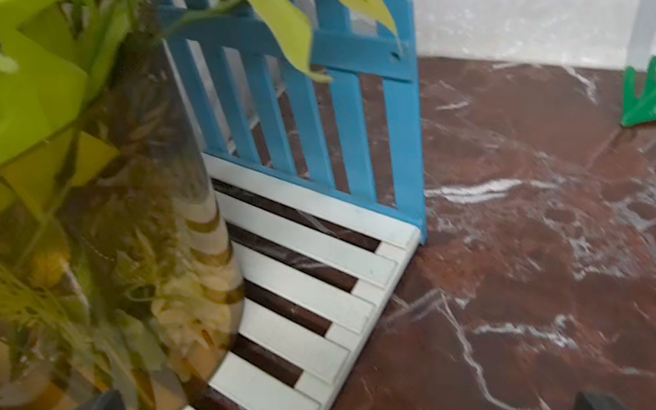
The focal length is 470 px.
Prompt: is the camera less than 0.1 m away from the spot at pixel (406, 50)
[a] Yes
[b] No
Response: b

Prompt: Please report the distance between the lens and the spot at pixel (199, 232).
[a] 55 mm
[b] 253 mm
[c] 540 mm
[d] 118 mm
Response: b

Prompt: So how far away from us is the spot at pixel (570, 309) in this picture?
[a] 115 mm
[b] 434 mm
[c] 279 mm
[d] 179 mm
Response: c

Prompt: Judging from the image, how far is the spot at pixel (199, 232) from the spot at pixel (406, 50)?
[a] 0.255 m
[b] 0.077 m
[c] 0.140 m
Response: c

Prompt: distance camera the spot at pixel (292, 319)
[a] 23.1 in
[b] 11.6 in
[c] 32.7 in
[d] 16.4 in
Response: b

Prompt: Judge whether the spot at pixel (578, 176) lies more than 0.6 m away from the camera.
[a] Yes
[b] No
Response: b

